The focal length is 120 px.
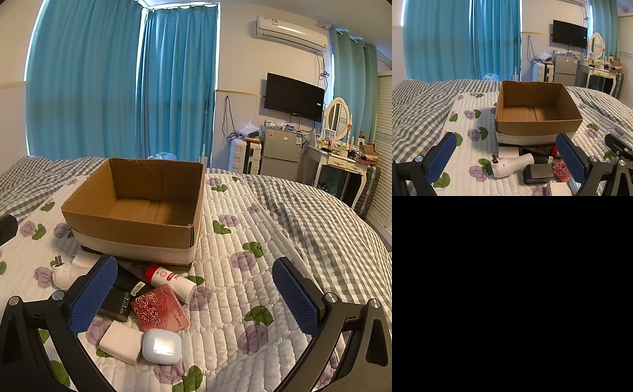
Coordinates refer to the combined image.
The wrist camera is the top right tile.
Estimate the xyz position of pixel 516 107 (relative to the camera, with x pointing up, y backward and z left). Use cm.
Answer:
(-3.4, -43.7, -1.5)

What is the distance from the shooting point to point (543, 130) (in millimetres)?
254

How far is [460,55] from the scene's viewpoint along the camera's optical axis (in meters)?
1.601

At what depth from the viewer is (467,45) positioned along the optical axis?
1818 millimetres

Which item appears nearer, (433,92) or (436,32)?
(433,92)

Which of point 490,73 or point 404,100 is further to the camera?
point 490,73

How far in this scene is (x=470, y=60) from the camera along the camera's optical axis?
199.3 centimetres

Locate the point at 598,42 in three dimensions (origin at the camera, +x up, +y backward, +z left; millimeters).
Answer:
(1032, -1660, -1646)

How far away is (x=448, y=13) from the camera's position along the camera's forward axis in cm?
105.0

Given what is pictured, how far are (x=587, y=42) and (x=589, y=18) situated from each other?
1.821 ft

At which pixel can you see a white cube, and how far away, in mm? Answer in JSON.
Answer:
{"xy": [559, 192], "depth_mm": 173}

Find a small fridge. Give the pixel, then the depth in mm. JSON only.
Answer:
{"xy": [566, 67], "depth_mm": 1702}

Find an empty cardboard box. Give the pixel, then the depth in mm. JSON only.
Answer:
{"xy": [537, 109], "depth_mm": 428}

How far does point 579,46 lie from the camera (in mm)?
1810

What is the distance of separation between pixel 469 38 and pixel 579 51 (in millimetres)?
2031

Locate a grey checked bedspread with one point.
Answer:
[399,113]

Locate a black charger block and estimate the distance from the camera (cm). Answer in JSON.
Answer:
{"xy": [538, 173], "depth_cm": 21.1}

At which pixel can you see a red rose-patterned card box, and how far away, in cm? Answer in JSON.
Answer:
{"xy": [562, 170], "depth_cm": 22.9}

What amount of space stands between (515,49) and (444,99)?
189.5 centimetres

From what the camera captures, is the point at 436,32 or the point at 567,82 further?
the point at 567,82

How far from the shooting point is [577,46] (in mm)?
1812

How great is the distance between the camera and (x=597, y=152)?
251 millimetres

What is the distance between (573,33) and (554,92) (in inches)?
77.75
